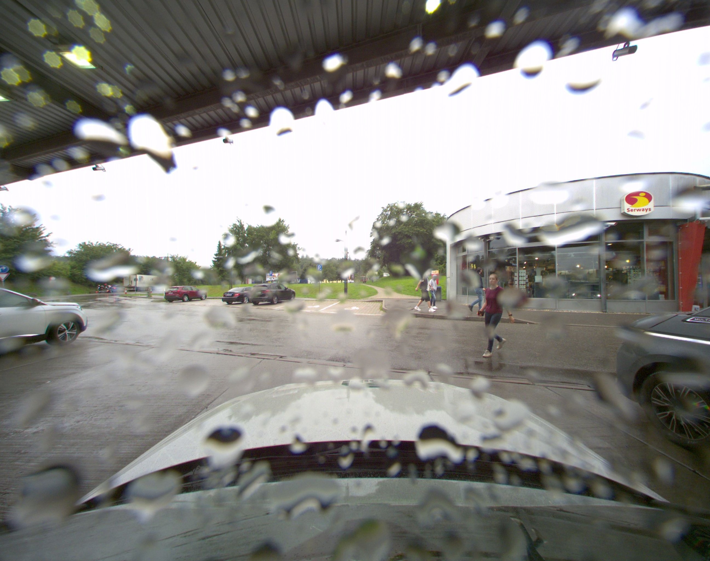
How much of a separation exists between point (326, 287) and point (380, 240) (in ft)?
54.2

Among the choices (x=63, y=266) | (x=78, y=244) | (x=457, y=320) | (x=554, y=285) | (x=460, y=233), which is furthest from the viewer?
(x=78, y=244)

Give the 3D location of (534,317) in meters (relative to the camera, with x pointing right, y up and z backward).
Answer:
(6.41, -1.42, -9.79)

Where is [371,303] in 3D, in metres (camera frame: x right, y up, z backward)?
(0.78, -1.66, -18.24)

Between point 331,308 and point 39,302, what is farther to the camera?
point 331,308

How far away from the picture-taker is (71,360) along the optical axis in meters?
5.33

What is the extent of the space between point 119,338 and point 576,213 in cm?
1683

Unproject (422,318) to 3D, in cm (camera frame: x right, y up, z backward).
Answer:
(248, -156, -1052)

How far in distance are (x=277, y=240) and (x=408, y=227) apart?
2503 centimetres

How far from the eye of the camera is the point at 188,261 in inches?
2853

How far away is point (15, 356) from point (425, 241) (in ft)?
146

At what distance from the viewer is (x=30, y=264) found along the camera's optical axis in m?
39.7

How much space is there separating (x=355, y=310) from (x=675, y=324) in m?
12.6

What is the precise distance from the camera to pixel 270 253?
1968 inches

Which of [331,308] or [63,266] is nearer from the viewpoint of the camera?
[331,308]

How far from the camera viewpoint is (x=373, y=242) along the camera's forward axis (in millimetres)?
44666

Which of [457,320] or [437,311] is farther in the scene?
[437,311]

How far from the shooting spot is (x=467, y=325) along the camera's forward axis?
878 centimetres

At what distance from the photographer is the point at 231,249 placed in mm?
50546

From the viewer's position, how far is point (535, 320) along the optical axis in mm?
9375

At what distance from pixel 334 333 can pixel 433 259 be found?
114 ft

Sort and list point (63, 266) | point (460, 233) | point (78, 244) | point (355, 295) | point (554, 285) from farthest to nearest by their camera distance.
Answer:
point (78, 244), point (63, 266), point (355, 295), point (460, 233), point (554, 285)

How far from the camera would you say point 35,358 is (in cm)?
567
